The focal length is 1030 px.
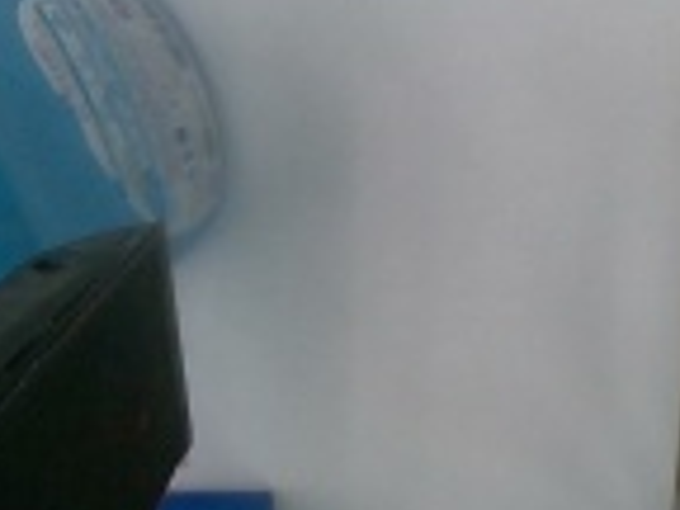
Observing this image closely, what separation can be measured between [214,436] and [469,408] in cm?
8.4

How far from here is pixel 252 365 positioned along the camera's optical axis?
13.56 inches

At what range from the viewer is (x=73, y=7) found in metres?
0.24

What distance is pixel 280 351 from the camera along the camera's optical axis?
0.34 metres

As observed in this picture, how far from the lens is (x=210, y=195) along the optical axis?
0.30 metres

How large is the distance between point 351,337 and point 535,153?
84mm

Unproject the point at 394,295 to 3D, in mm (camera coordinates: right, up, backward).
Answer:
(18, -13, -334)

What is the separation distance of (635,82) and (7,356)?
26.4 centimetres

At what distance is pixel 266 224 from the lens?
33.2 cm

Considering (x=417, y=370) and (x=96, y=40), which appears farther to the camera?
(x=417, y=370)

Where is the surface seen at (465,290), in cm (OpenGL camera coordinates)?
(4.1, -1.1, -33.1)

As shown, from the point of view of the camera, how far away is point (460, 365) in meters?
0.34

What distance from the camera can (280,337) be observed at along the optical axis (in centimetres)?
34.1

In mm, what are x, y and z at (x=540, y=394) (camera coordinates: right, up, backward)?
(67, -46, -338)

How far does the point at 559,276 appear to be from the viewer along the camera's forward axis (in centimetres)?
32.7

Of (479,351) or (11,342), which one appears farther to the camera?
(479,351)

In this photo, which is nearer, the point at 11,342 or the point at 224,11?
the point at 11,342

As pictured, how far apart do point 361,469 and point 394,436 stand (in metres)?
0.02

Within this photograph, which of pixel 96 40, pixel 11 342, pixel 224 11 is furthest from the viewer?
pixel 224 11

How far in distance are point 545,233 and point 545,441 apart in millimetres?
72

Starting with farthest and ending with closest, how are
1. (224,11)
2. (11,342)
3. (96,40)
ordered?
(224,11) → (96,40) → (11,342)

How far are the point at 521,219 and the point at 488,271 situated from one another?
2.0 centimetres

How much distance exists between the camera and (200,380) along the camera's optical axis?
0.35 m
